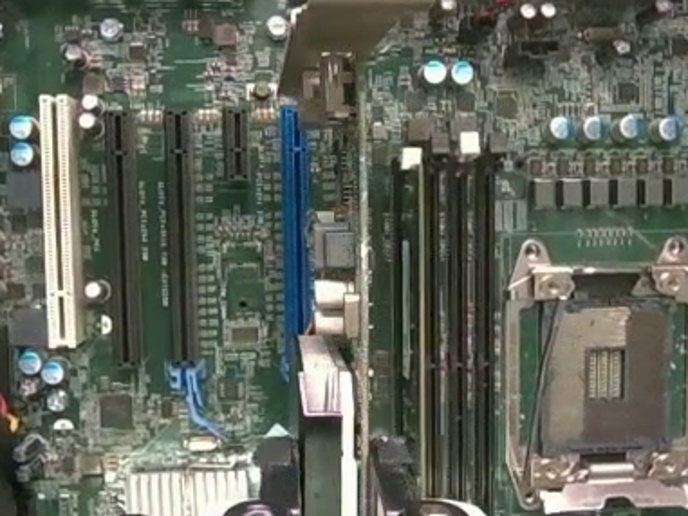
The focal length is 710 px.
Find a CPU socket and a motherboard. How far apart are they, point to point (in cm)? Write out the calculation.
CPU socket: at (614, 435), depth ≈ 26.7 cm
Motherboard: at (542, 165), depth ≈ 26.1 cm
Gap in the image plane ≈ 10.6 cm
Depth gap = 26.7 - 26.1 = 0.6 cm
Total distance = sqrt(gap in the image plane^2 + depth gap^2) = sqrt(10.6^2 + 0.6^2) = 10.6 cm
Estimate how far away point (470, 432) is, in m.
0.263
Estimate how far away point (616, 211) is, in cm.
26.4
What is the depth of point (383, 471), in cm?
13.0
